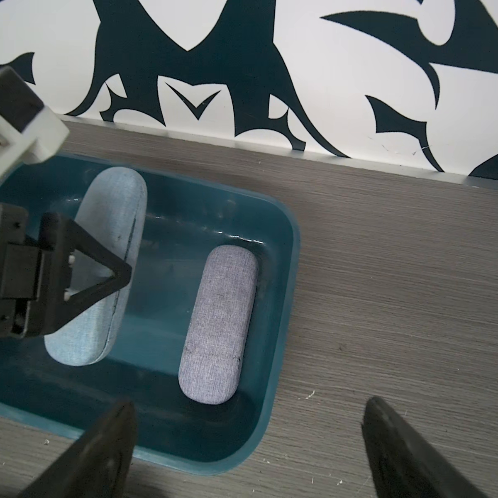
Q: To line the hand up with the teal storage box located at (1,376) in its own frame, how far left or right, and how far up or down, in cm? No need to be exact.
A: Shift 26 cm to the left and 14 cm down.
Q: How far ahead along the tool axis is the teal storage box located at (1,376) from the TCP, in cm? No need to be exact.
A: 14 cm more.
